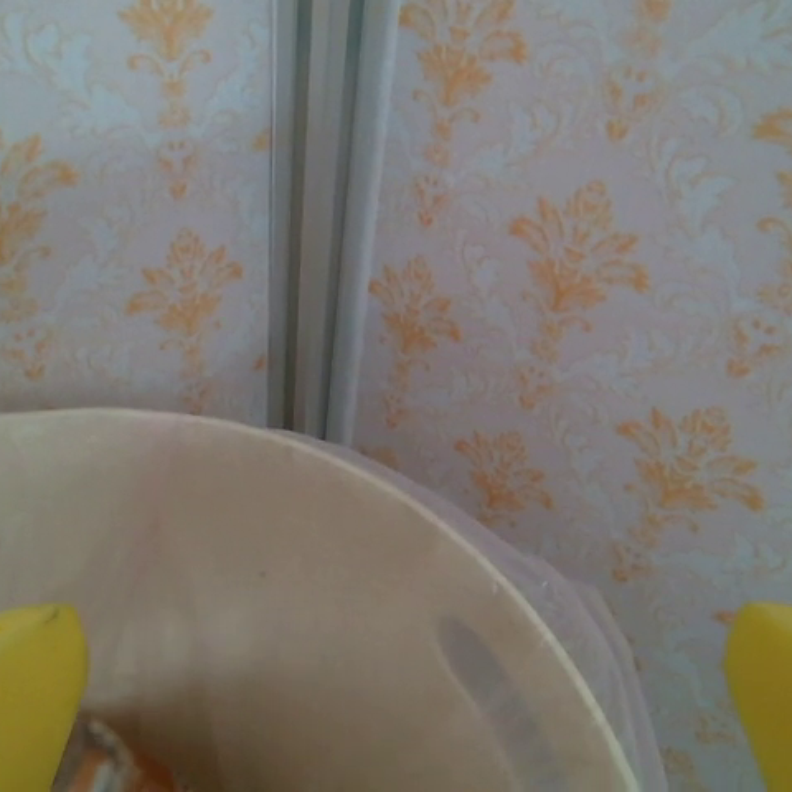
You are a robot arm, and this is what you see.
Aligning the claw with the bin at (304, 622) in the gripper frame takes 0.039 m to the left and 0.114 m down.
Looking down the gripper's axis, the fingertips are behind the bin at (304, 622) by 0.113 m.
